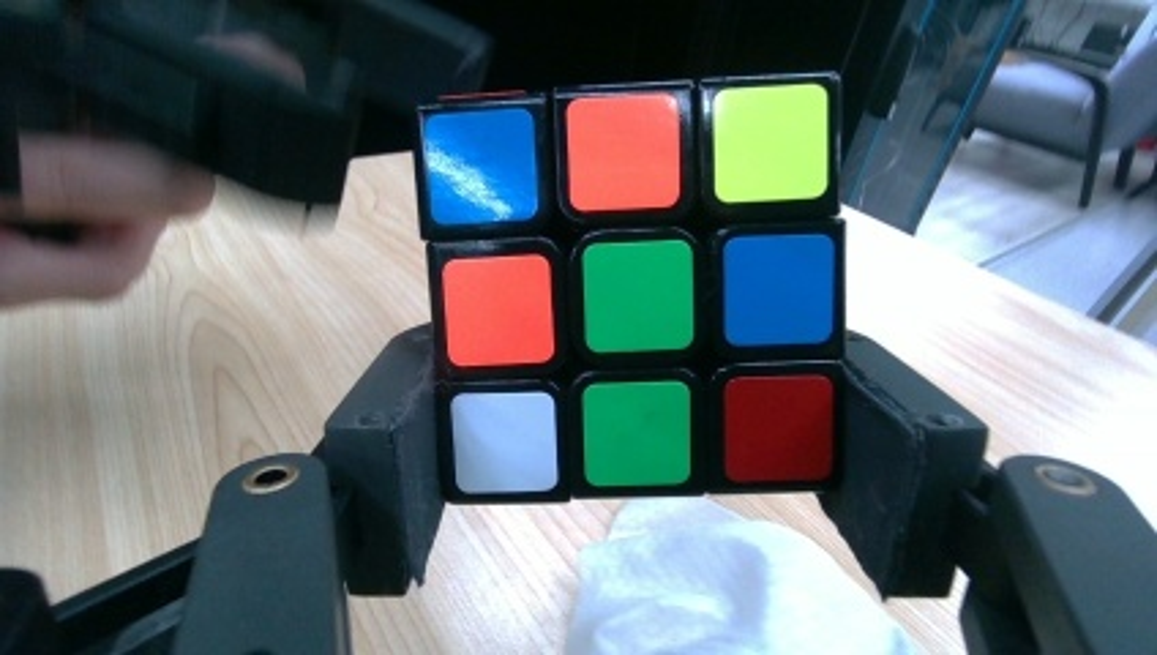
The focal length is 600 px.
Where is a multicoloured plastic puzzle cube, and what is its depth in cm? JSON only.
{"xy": [631, 225], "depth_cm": 8.1}
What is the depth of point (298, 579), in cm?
5.1
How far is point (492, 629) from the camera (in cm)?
18.0
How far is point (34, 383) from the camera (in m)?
0.240
